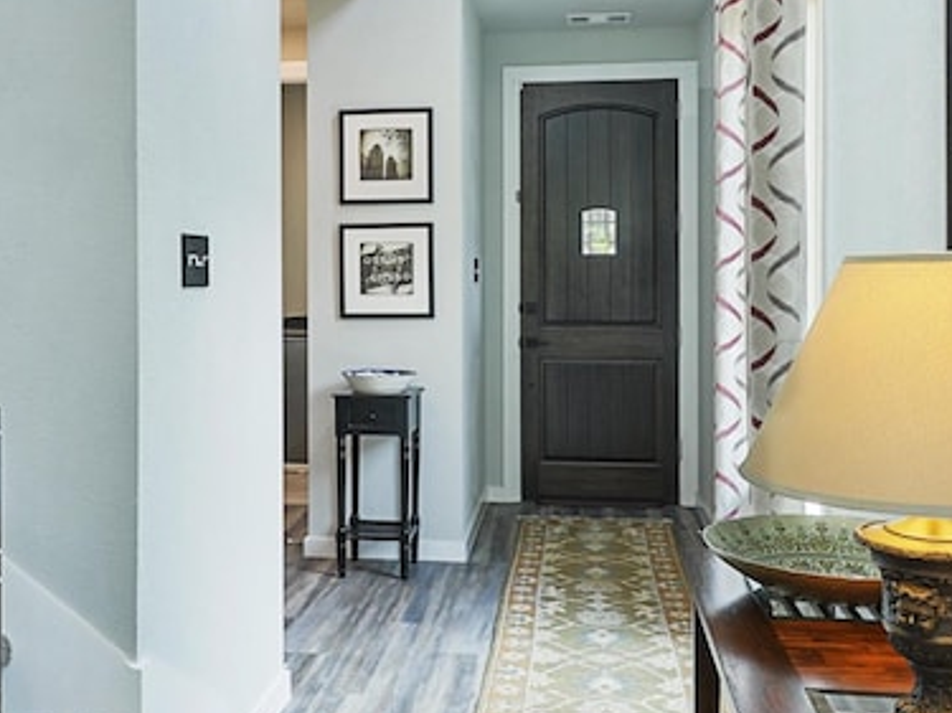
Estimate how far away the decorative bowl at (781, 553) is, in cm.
168.2
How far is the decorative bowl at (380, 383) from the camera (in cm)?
438.3
